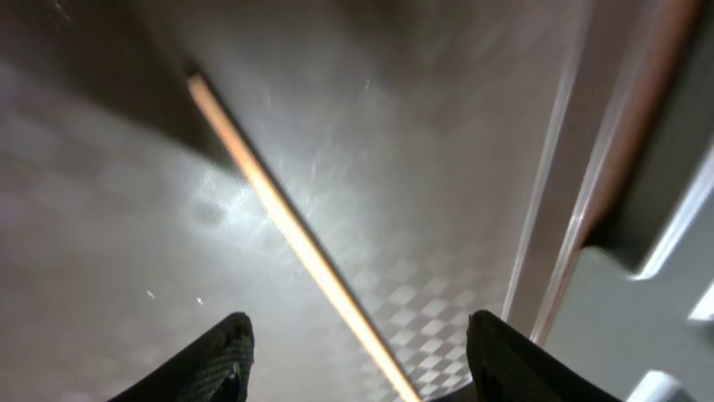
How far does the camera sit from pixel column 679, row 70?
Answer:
~15.0cm
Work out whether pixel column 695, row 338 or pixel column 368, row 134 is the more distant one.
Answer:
Pixel column 695, row 338
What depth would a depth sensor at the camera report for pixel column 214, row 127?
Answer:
~10.9cm
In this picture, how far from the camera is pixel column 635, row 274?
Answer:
~17.3cm
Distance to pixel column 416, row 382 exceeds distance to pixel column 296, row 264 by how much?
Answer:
~8.5cm
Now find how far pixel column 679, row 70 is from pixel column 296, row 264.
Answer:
~17.9cm
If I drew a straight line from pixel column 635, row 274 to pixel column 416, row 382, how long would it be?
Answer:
~14.0cm
